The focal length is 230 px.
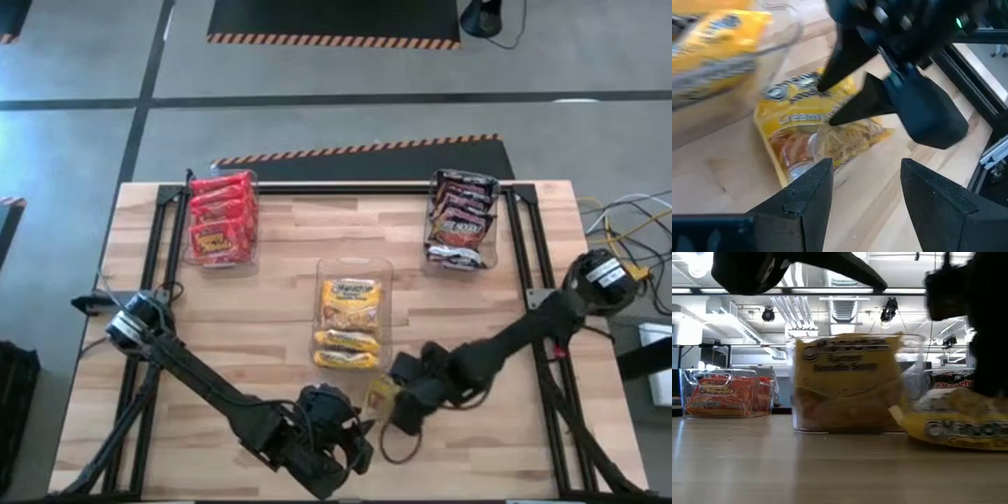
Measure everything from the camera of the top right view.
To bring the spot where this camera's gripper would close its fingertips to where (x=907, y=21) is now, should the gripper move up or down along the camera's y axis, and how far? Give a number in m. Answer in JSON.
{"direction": "up", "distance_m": 0.084}

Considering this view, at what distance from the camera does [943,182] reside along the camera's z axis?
77 mm

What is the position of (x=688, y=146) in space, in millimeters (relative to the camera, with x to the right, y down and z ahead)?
(-127, 17, 193)

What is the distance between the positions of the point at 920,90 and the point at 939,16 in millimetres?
53

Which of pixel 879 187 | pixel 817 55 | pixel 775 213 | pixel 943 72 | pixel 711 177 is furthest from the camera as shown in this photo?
pixel 943 72

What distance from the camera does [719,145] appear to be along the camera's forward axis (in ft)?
0.670

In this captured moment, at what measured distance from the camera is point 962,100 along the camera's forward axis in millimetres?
425

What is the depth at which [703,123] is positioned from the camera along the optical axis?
0.206 metres

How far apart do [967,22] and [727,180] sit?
0.728 feet

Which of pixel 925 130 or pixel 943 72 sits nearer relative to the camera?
pixel 925 130

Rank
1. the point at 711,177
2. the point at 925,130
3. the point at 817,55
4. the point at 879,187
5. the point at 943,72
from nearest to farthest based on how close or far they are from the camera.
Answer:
the point at 925,130, the point at 711,177, the point at 879,187, the point at 817,55, the point at 943,72

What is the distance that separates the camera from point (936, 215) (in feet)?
0.233

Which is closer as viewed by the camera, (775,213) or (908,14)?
(775,213)

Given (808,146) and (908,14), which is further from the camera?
(808,146)

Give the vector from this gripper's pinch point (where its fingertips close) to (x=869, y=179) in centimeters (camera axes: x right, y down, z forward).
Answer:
(2.1, 4.0, 14.9)

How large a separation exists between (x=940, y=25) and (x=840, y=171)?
6.53 inches

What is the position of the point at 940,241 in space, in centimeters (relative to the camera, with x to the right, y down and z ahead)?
(3.2, 3.6, 6.9)

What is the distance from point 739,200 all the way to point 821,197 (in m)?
0.143

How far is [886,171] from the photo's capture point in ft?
0.896

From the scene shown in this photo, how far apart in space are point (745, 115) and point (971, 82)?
414 millimetres

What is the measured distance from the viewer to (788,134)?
0.667 feet

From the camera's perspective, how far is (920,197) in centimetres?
8.2

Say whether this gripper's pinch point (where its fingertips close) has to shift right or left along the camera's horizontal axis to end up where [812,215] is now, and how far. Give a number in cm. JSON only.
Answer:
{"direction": "left", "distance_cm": 2.2}

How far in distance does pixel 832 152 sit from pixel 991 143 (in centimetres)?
34.3

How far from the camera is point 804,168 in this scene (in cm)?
19.5

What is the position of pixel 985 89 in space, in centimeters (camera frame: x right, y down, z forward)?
(29.3, -7.3, 44.5)

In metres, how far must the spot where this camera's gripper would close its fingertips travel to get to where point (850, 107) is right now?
0.094
